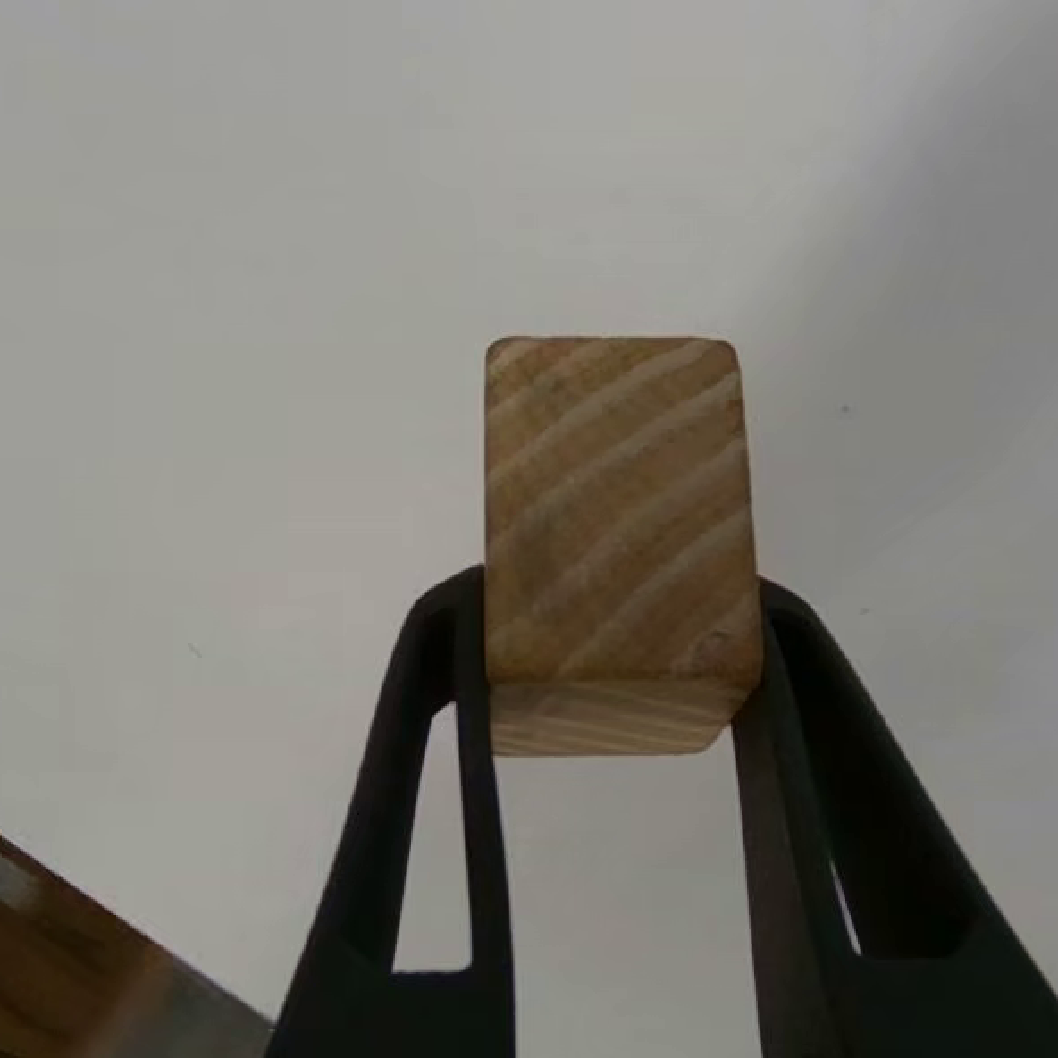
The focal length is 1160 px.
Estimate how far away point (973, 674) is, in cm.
30.3
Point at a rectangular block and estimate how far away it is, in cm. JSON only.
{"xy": [621, 538], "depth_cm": 11.0}
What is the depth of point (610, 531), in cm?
11.1
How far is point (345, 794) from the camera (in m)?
0.395
